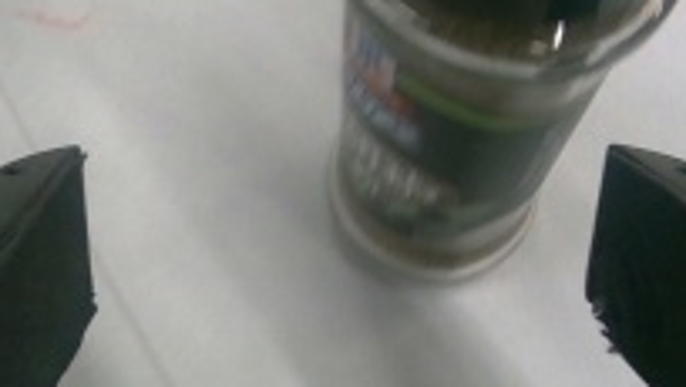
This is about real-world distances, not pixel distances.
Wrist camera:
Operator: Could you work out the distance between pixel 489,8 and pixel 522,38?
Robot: 6 mm
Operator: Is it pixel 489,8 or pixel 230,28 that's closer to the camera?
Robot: pixel 489,8
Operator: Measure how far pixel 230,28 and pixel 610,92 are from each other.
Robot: 89 mm
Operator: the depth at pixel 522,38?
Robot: 80 mm
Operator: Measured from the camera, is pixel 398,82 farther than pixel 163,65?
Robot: no
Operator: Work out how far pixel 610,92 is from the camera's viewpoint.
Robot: 169 mm
